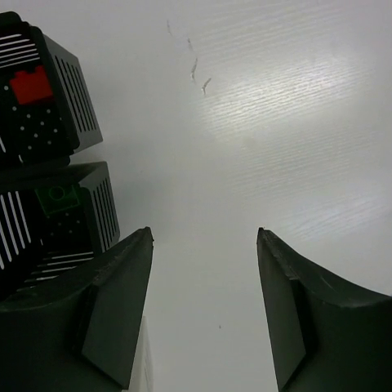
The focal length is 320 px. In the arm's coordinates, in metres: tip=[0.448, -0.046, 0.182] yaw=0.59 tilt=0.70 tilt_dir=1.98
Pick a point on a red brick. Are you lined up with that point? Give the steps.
Red brick: pixel (32, 84)
Where the gripper would land if lowered straight down: (184, 183)
Gap right in the image ≈ -0.114 m
Gap up in the image ≈ 0.086 m
Image right, in the arm's axes = (cos(yaw), sin(yaw)) = (cos(0.59), sin(0.59)) = (0.831, 0.556)
Image up, in the arm's axes = (-sin(yaw), cos(yaw)) = (-0.556, 0.831)
Move = gap right × image right + gap up × image up = -0.114 × (0.831, 0.556) + 0.086 × (-0.556, 0.831) = (-0.143, 0.008) m
Goal = tip + move = (0.448, -0.046) + (-0.143, 0.008) = (0.305, -0.038) m
Distance to move = √((-0.143)² + 0.008²) = 0.143 m
Lined up (within 0.02 m)? 0.143 ≥ 0.02, so no
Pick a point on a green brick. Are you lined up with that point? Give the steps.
Green brick: pixel (55, 197)
Where the gripper would land if lowered straight down: (184, 183)
Gap right in the image ≈ -0.114 m
Gap up in the image ≈ -0.004 m
Image right, in the arm's axes = (cos(yaw), sin(yaw)) = (cos(0.59), sin(0.59)) = (0.831, 0.556)
Image up, in the arm's axes = (-sin(yaw), cos(yaw)) = (-0.556, 0.831)
Move = gap right × image right + gap up × image up = -0.114 × (0.831, 0.556) + (-0.004) × (-0.556, 0.831) = (-0.093, -0.067) m
Goal = tip + move = (0.448, -0.046) + (-0.093, -0.067) = (0.355, -0.113) m
Distance to move = √((-0.093)² + (-0.067)²) = 0.115 m
Lined up (within 0.02 m)? 0.115 ≥ 0.02, so no
